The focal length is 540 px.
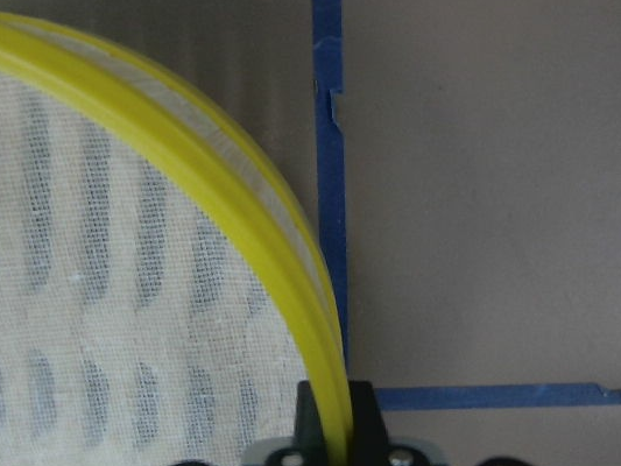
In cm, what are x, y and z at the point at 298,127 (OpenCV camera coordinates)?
(-0.4, -3.7, 19.0)

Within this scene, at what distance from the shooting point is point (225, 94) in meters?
0.187

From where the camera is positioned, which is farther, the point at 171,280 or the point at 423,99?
the point at 423,99

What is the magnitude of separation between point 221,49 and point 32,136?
7.1 cm

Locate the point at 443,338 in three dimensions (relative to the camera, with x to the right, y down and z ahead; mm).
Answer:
(51, 41, 211)

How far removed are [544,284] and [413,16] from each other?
11.0 cm

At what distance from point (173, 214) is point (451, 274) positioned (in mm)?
109

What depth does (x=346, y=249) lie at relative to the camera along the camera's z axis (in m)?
0.201

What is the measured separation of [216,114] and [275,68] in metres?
0.062

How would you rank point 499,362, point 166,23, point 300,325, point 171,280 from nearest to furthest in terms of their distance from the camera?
point 300,325, point 171,280, point 166,23, point 499,362

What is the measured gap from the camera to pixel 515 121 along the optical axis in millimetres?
190

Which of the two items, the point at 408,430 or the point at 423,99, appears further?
the point at 408,430

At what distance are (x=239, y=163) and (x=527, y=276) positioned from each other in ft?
0.438

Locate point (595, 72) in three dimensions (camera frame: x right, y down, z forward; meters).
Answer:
(0.099, -0.055, 0.186)

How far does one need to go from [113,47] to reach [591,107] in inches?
6.23

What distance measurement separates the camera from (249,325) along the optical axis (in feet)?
0.510

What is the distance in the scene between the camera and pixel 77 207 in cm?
14.9

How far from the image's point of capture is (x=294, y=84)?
186 mm

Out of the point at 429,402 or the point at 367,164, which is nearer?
the point at 367,164

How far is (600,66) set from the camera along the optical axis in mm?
186

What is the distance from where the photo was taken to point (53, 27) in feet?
0.405

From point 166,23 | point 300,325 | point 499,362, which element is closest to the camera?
point 300,325

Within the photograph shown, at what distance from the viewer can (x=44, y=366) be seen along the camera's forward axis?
164mm
